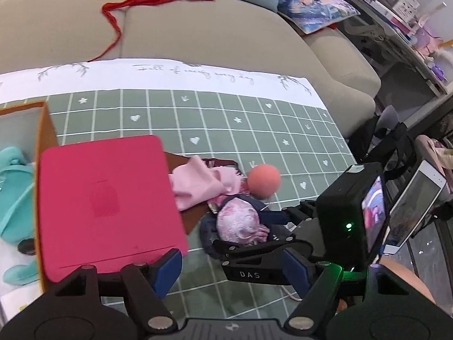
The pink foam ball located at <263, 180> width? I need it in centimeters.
~5.0 centimeters
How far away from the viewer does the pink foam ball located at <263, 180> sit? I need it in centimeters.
~34.8 centimeters
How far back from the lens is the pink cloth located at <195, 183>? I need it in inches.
~12.2 inches
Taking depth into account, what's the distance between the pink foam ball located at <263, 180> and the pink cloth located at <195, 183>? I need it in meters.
~0.101 meters
